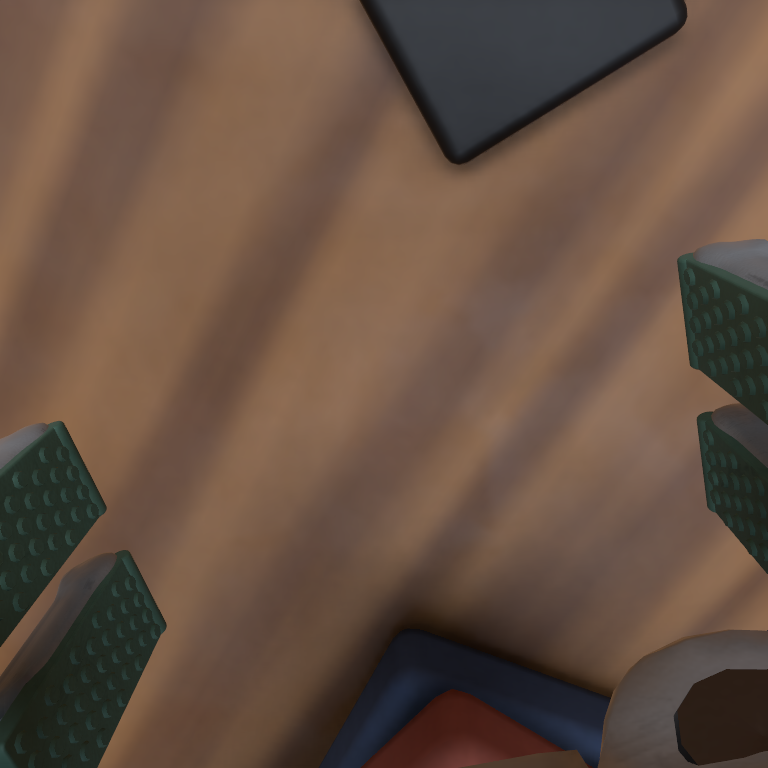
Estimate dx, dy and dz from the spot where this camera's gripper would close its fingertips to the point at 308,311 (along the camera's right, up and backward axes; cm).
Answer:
(-2.1, 3.4, -5.1)

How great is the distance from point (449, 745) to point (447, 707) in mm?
11

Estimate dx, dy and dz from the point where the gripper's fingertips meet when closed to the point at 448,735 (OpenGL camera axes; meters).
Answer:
(0.015, -0.075, -0.045)

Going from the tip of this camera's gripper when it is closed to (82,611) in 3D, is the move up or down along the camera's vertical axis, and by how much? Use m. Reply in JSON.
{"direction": "down", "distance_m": 0.026}

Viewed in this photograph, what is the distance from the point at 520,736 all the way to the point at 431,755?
0.03 m

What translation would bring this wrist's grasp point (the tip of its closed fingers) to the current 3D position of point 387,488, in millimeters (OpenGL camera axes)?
(0, -16, -71)

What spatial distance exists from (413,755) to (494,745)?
0.071 ft

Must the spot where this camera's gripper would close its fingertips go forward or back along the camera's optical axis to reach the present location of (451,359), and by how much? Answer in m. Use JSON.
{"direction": "forward", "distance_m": 0.056}

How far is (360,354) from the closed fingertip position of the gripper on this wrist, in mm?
60

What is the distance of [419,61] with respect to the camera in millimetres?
149

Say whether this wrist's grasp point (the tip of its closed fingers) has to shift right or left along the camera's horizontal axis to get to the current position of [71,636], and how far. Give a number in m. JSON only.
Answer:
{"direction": "left", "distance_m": 0.054}

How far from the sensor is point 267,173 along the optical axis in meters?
0.17

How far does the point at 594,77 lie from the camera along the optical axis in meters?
0.15

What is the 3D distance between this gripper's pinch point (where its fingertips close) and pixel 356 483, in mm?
73

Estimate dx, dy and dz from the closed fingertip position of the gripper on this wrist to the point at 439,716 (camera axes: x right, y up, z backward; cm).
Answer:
(1.4, -7.4, -5.2)

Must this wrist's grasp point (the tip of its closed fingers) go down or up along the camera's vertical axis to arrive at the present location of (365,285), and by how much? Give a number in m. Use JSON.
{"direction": "up", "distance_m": 0.041}

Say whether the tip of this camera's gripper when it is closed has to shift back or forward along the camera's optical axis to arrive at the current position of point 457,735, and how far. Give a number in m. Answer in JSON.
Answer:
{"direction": "forward", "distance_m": 0.045}

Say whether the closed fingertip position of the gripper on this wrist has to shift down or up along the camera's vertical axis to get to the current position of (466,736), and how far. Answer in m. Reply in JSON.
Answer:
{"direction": "down", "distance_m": 0.075}

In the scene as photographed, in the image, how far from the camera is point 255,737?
0.24 metres

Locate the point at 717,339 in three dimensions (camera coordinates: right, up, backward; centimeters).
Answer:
(5.1, 0.7, -10.3)
